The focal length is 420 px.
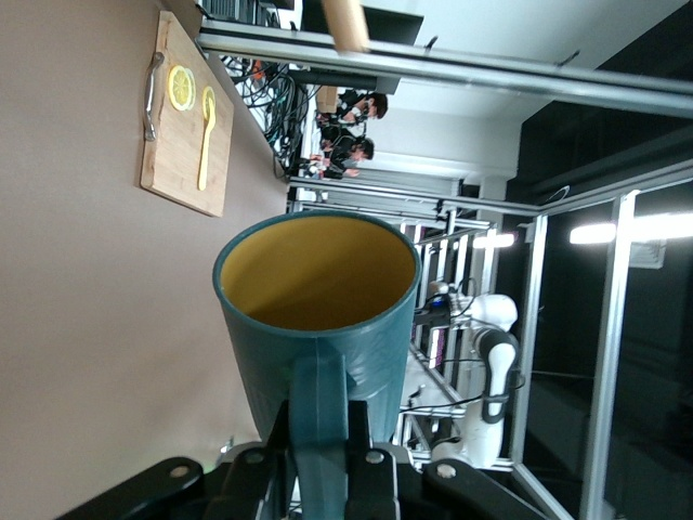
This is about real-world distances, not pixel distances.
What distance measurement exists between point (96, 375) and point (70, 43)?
361 millimetres

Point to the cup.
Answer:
(326,326)

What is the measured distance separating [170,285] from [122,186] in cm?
22.8

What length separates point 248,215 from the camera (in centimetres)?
118.9

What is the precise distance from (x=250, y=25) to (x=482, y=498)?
737mm

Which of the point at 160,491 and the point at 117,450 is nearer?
the point at 160,491

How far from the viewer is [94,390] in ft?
1.635

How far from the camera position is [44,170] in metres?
0.378

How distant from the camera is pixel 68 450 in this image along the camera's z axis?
459mm

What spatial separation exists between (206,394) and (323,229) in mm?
904

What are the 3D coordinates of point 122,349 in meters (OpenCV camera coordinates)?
(-0.303, 0.113, 0.557)

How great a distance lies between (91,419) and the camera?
49.7cm

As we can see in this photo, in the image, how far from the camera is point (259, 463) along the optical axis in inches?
4.50

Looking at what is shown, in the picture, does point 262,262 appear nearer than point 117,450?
Yes

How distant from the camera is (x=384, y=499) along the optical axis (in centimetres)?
9.2

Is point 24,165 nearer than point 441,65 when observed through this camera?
Yes

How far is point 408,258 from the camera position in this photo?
17.7 cm

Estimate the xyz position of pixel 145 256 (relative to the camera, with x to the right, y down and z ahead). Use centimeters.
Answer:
(-28.9, -1.2, 59.1)
